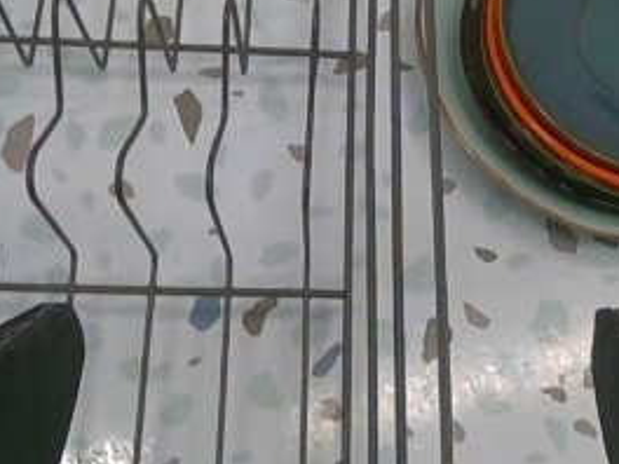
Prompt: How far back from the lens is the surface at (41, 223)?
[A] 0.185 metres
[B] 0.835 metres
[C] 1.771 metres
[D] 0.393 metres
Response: [D] 0.393 metres

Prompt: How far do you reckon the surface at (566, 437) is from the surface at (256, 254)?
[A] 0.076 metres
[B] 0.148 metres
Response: [B] 0.148 metres

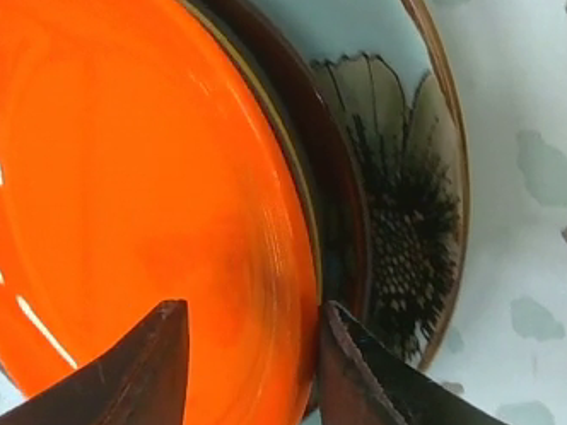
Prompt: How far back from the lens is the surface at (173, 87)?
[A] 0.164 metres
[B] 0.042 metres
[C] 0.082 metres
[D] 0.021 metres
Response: [A] 0.164 metres

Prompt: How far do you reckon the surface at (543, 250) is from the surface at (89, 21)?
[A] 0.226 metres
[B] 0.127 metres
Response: [B] 0.127 metres

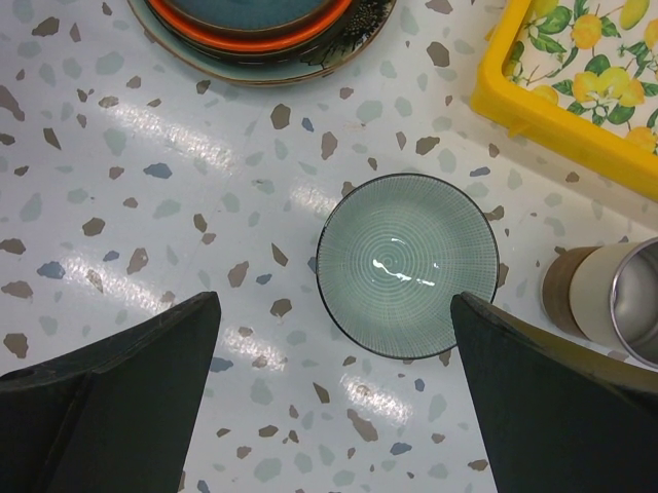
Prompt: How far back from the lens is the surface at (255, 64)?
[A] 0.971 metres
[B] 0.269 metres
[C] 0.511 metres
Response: [B] 0.269 metres

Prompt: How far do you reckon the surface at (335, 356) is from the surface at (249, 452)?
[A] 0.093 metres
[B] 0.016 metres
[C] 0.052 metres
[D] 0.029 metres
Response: [A] 0.093 metres

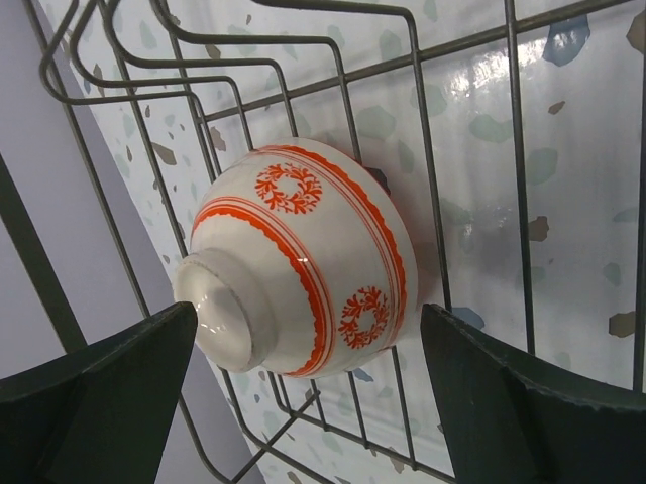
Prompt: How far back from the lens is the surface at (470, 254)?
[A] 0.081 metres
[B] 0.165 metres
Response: [B] 0.165 metres

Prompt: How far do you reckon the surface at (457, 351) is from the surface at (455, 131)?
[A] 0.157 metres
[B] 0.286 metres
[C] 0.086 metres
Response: [C] 0.086 metres

